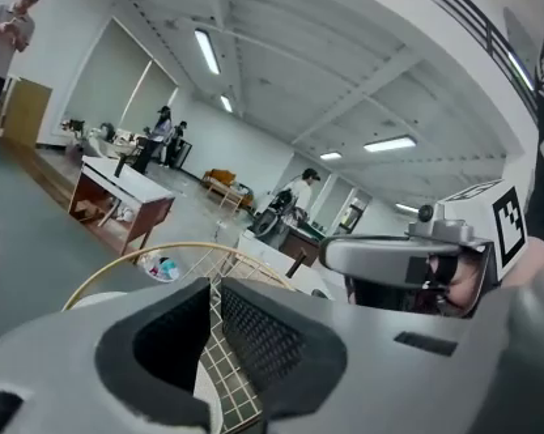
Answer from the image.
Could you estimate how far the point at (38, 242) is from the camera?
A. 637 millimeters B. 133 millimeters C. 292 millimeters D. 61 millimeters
A
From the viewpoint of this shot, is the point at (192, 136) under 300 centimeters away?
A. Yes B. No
B
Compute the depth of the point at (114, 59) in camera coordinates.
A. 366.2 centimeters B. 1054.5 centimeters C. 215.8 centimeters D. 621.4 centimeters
C
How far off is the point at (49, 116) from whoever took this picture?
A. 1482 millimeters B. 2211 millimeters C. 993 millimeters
A
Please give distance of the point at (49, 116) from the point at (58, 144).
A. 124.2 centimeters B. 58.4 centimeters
B
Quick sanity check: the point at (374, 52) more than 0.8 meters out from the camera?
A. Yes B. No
A
